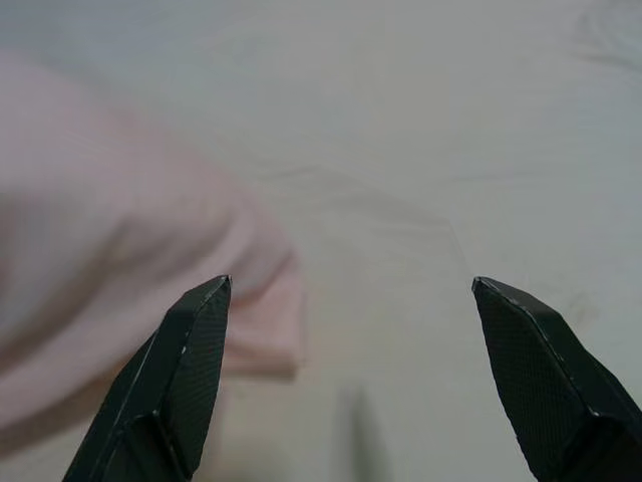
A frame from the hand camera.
Next, the distance between pixel (110, 440) and pixel (188, 417). [mm] Format: JSON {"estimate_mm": 16}
Who is nearer to the camera, pixel (355, 220) or pixel (609, 408)? Format: JSON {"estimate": "pixel (609, 408)"}
Judge whether pixel (608, 412) lies more than 140mm away from the camera. Format: JSON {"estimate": false}
For this image, determine the depth of pixel (110, 440). [mm] Format: JSON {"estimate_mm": 62}
Find the distance between pixel (135, 388) and the camera. [mm] Format: JSON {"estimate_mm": 70}
What's the depth of pixel (222, 304) in this frame (mm)? Format: JSON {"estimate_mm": 103}
